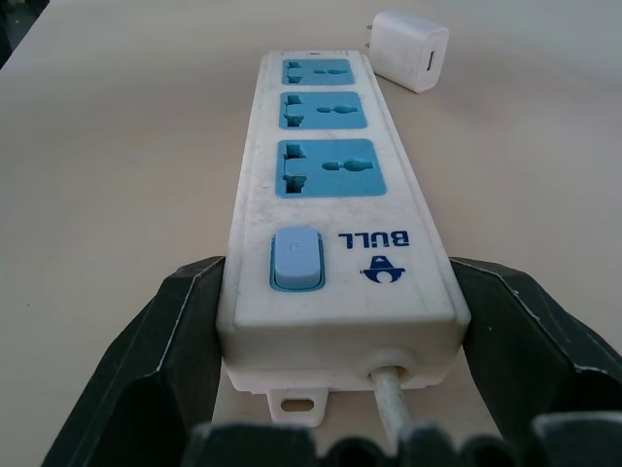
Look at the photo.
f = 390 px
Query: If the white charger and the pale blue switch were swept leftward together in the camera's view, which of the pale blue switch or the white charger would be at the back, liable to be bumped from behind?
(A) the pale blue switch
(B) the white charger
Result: B
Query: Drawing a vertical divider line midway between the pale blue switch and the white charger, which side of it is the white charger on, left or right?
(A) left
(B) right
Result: B
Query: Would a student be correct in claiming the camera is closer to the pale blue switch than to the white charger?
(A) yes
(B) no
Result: A
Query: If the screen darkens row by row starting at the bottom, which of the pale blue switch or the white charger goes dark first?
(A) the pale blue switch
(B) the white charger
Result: A
